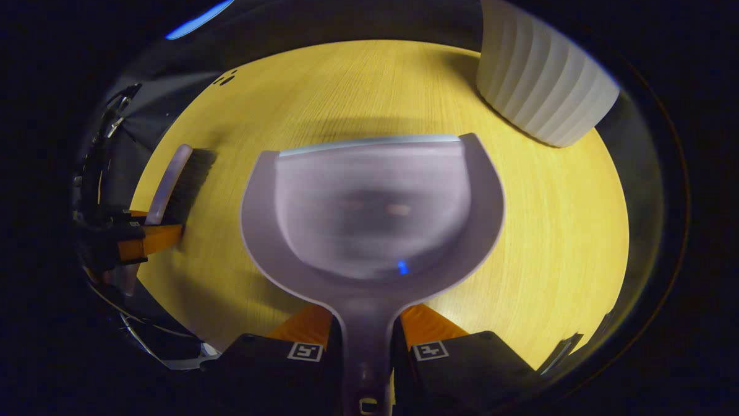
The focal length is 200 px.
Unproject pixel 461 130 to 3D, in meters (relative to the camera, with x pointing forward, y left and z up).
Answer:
(0.189, -0.103, 0.098)

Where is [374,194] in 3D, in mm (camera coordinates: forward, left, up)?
(164, -4, 13)

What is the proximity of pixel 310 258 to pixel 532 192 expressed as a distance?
229 millimetres

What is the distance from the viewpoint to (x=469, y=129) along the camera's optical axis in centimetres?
18.9

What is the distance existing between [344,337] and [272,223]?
117 mm

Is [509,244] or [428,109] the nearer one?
[509,244]

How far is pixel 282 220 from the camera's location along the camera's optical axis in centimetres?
16.1

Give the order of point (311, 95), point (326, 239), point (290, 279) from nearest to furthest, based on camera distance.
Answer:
point (290, 279)
point (326, 239)
point (311, 95)

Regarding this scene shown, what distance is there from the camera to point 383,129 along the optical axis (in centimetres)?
19.1

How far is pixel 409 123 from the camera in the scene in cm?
19.2

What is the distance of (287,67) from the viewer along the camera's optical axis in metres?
0.254

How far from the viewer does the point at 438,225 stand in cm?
15.2

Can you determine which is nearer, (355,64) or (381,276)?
(381,276)

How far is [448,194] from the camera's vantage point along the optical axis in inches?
6.20

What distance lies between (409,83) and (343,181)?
7.43 inches

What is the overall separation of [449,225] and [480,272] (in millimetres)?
56

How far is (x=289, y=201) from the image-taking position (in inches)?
6.56

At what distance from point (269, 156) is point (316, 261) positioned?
0.388 ft

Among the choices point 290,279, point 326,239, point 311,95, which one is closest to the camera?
point 290,279

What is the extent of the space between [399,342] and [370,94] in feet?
0.886

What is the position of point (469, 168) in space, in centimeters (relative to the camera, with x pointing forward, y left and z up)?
(15.6, -8.8, 4.0)

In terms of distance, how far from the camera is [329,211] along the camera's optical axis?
0.163 meters

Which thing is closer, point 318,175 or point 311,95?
point 318,175
